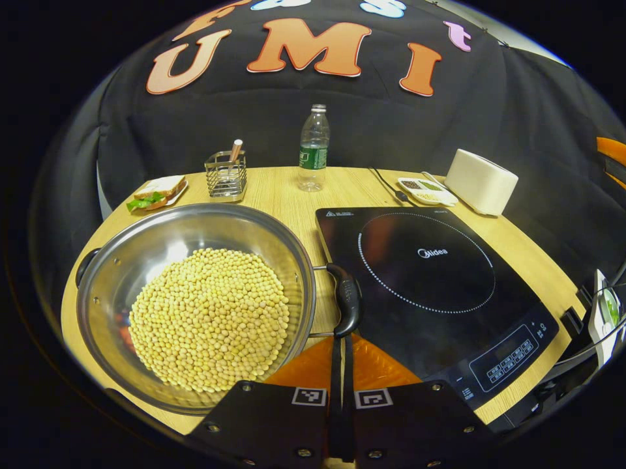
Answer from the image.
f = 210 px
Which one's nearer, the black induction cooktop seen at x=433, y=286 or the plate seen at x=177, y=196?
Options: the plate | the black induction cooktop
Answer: the black induction cooktop
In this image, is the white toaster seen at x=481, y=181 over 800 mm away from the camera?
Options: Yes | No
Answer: No
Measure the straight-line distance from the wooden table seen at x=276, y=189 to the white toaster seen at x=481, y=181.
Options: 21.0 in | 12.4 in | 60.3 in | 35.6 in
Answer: 21.0 in
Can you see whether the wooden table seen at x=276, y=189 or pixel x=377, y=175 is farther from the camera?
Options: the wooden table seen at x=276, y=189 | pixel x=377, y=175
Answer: pixel x=377, y=175
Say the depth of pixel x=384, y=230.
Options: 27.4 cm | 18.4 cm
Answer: 27.4 cm
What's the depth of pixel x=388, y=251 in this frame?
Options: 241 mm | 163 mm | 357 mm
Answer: 241 mm
